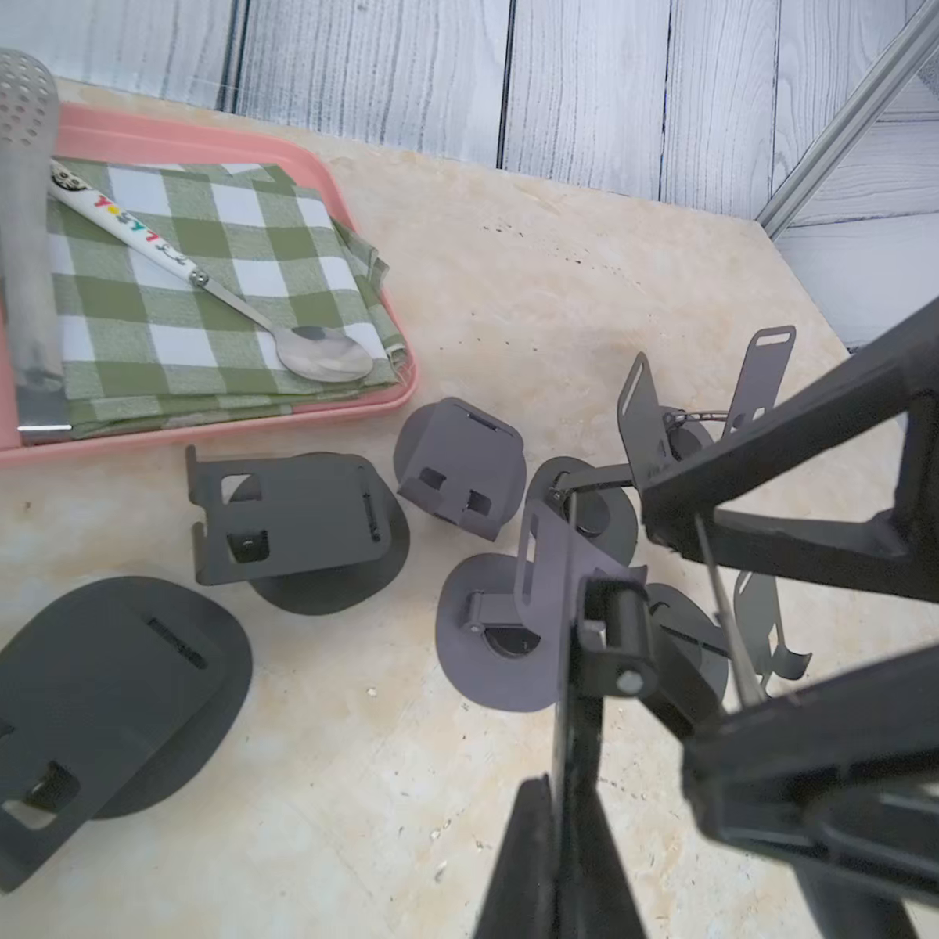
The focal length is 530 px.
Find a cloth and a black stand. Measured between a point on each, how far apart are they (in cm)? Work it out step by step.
Cloth: pixel (169, 360), depth ~ 25.2 cm
Black stand: pixel (101, 709), depth ~ 18.6 cm
Difference across the image ~ 13.4 cm
Depth difference = 25.2 - 18.6 = 6.6 cm
Total distance = sqrt(difference across the image**2 + depth difference**2) = sqrt(13.4**2 + 6.6**2) = 14.9 cm
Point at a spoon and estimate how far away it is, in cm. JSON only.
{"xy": [320, 354], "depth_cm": 28.9}
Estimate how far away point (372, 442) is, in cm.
30.0
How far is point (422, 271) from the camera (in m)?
0.387
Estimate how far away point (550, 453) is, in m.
0.360
